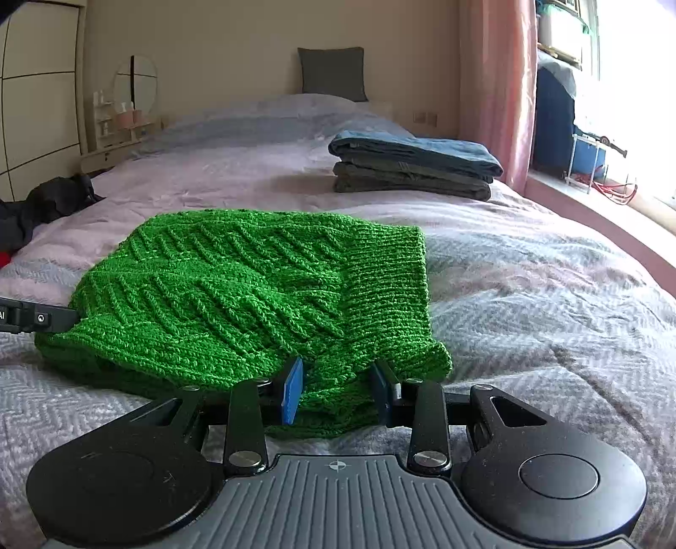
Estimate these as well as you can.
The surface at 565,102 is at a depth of 1.073 metres.
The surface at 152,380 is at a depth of 0.137 metres.
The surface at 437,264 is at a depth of 0.278 metres.
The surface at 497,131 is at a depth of 1.256 metres.
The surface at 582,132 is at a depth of 1.118 metres.
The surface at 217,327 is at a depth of 0.168 metres.
